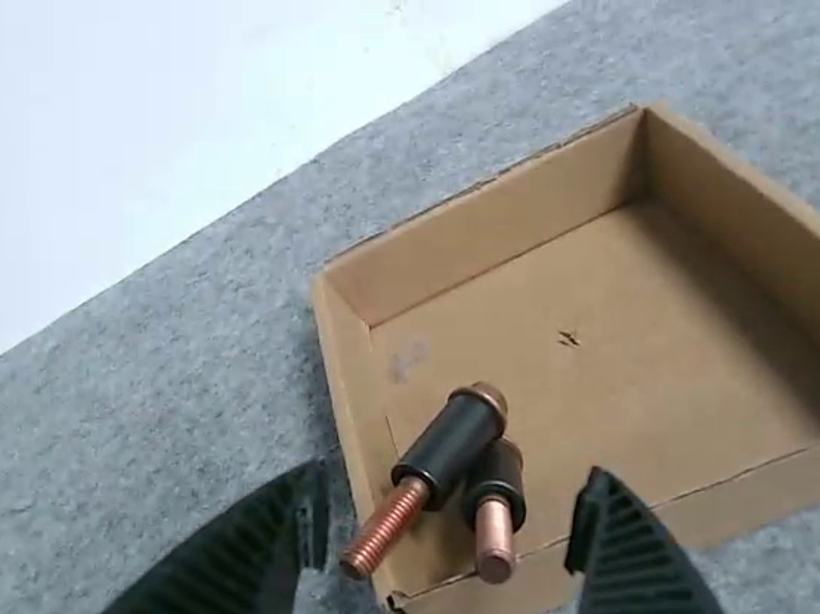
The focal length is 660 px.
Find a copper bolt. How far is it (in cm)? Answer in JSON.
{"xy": [401, 505], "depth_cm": 17.8}
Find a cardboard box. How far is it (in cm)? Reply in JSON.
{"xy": [631, 281], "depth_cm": 25.8}
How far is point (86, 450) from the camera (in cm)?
33.0
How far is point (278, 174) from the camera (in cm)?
45.2
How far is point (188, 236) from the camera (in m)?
0.45
